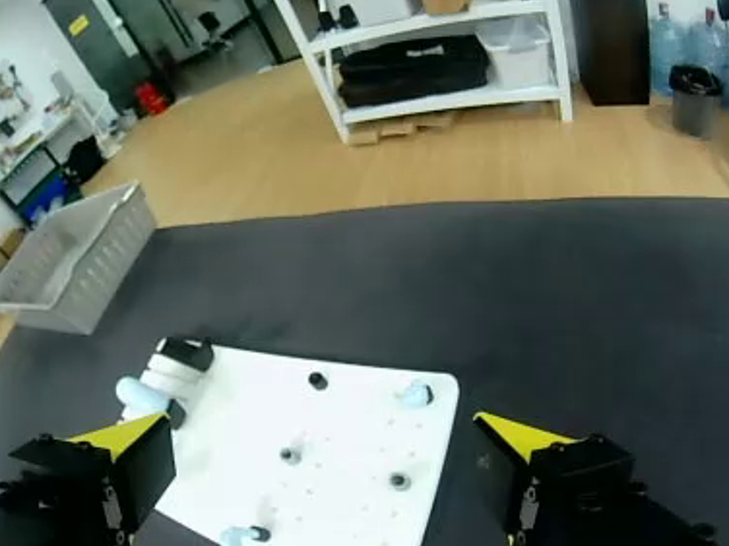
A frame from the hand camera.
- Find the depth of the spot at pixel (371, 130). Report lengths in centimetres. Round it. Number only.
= 202
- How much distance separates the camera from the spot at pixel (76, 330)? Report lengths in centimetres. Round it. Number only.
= 46
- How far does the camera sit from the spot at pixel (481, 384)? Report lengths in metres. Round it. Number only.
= 0.27
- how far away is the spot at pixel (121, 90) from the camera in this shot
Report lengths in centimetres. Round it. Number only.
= 385
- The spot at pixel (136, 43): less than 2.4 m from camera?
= no
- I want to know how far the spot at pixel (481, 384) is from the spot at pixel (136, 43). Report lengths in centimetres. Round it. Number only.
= 473
